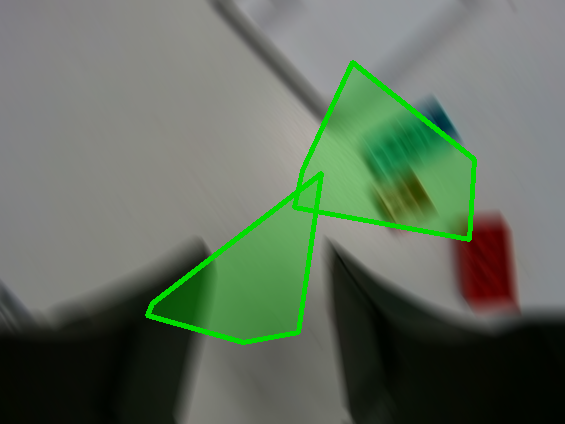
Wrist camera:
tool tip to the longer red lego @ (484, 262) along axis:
0.06 meters
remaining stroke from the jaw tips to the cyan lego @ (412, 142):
0.13 meters
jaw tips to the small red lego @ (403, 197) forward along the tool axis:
0.10 meters
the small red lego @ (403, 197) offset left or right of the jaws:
Right by 0.10 meters
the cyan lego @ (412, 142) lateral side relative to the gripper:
Right
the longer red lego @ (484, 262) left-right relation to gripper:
Right
